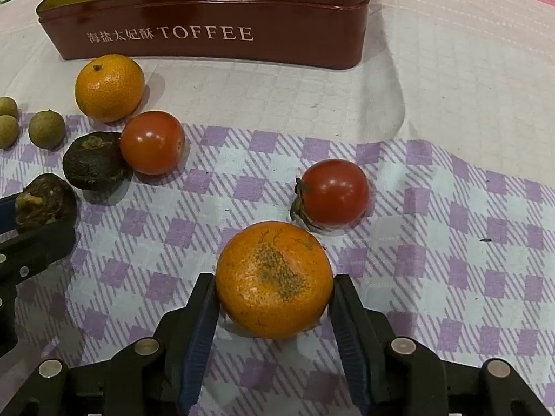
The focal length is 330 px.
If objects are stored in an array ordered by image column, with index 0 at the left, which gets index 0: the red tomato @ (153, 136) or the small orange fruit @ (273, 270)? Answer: The red tomato.
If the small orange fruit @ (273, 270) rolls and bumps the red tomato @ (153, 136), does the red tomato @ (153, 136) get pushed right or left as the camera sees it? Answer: Left.
